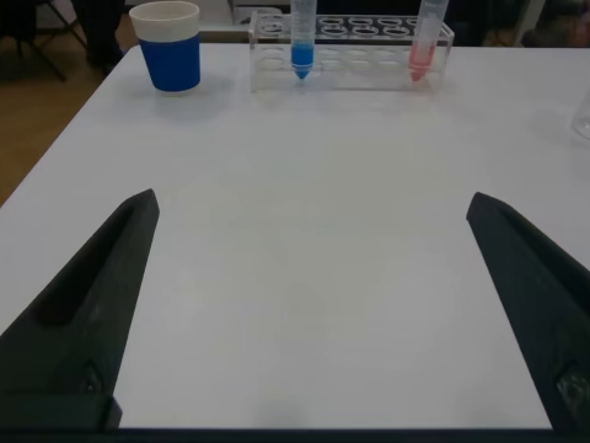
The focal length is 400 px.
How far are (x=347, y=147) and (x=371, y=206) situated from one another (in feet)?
0.30

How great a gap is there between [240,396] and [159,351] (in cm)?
5.8

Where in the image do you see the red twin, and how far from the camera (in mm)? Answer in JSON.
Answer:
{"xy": [424, 44], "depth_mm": 468}

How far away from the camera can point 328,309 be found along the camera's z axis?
0.869 feet

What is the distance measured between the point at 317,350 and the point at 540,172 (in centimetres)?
29.2

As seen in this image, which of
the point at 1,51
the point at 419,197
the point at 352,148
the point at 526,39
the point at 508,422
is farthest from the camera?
the point at 1,51

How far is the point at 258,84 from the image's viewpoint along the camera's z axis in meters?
0.50

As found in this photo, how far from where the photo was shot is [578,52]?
24.37 inches

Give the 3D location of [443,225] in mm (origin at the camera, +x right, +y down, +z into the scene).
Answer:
(121, 3, 328)

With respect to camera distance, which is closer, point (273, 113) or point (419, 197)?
point (419, 197)

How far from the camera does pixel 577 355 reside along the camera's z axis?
81mm

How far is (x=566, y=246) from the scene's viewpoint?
317mm

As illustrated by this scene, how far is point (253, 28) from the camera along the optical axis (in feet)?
1.54

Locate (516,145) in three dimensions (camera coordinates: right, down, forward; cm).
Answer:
(23.2, -7.9, 42.1)

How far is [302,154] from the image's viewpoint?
1.307ft

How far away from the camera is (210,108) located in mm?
459

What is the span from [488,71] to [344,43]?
21.6cm

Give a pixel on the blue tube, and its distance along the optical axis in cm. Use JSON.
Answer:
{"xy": [304, 36], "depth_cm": 45.6}

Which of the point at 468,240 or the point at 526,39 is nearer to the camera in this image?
the point at 468,240
